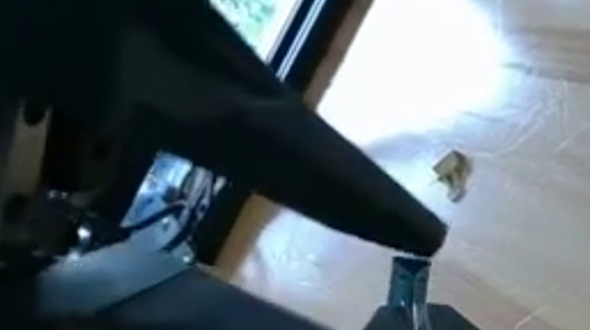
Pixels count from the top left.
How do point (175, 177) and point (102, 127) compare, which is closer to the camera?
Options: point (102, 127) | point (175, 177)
point (102, 127)
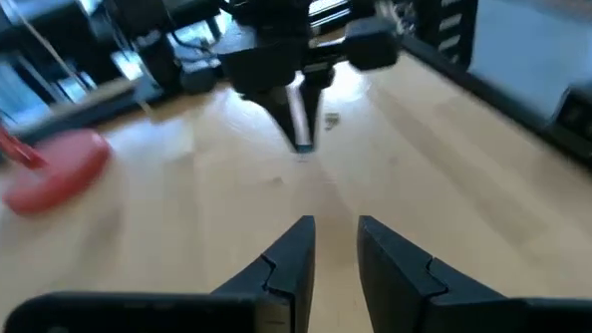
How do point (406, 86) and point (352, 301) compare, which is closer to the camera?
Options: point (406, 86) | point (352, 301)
point (352, 301)
